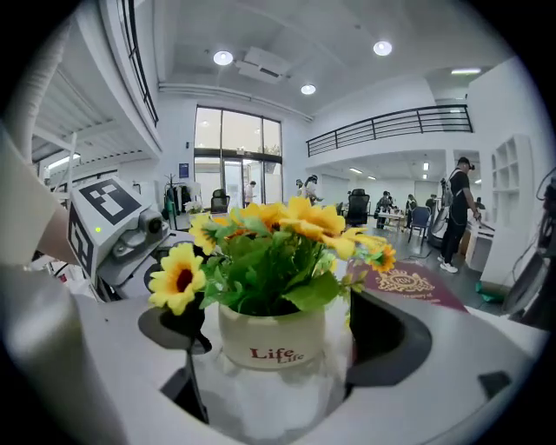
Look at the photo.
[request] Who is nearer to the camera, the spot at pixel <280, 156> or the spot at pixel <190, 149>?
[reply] the spot at pixel <190, 149>
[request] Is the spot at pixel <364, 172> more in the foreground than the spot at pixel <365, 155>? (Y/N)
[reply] N
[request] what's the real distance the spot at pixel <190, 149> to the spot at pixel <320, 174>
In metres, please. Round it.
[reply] approx. 5.1 metres
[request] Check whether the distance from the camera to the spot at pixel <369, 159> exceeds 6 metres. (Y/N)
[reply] N
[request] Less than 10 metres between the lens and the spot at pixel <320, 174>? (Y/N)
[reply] Y
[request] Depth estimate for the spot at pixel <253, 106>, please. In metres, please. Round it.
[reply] approx. 3.8 metres
